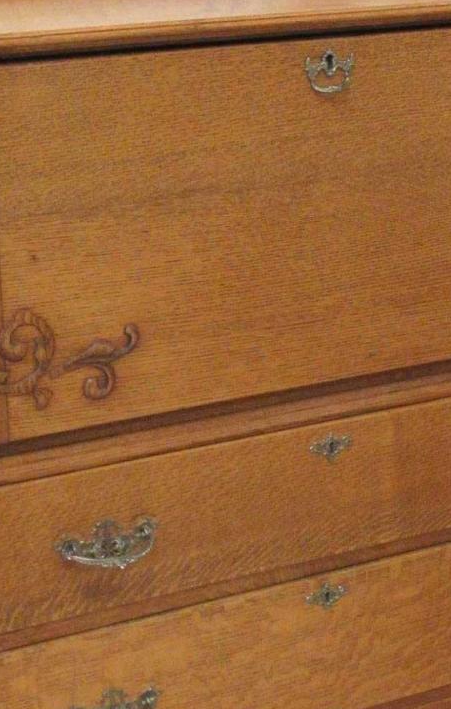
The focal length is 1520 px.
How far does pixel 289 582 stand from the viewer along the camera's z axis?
1.57m

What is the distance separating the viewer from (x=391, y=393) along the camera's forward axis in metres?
1.57

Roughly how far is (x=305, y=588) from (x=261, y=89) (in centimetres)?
52

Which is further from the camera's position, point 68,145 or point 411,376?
point 411,376

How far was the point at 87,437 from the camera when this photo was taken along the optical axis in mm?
1440

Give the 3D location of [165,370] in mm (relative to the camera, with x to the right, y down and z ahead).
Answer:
(-57, 15, 1442)

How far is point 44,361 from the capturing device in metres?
1.38

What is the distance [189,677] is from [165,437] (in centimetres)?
26

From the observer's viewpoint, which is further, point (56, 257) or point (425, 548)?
point (425, 548)

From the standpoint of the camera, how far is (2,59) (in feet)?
4.22

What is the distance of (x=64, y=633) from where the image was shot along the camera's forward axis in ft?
4.83

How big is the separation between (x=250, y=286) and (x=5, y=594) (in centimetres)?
37

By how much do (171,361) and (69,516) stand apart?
0.18m

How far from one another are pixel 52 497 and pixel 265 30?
0.47m

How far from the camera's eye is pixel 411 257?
5.02 feet

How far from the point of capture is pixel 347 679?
5.37 ft

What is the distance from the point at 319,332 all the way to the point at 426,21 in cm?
32

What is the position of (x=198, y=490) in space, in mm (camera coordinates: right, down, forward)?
(-26, 134, 1489)

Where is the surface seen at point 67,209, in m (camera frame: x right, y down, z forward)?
(-0.14, -0.13, 1.35)

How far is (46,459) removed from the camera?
4.66 feet

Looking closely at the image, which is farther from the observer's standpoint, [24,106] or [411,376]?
[411,376]
